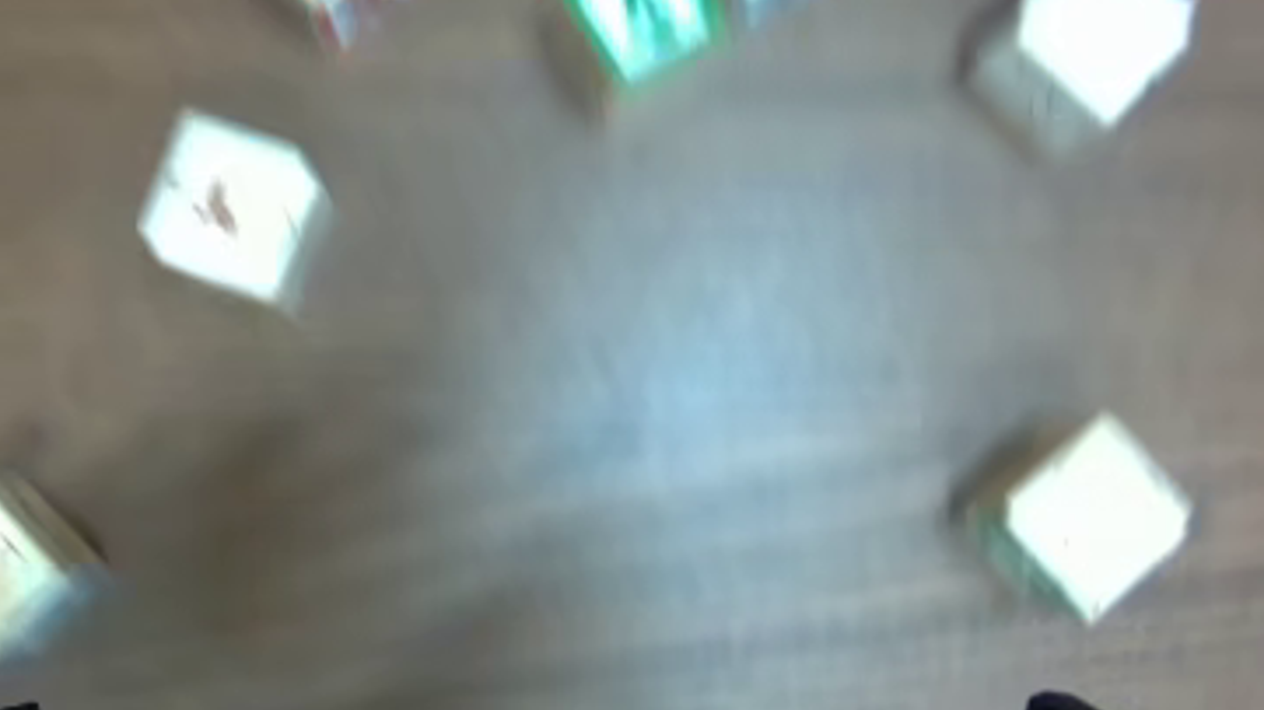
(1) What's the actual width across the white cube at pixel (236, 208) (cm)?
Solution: 3.7
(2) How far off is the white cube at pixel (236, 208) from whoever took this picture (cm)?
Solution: 25.2
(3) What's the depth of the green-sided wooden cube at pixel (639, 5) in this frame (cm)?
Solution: 25.2
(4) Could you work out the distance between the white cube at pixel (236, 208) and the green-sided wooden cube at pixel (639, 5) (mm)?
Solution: 100
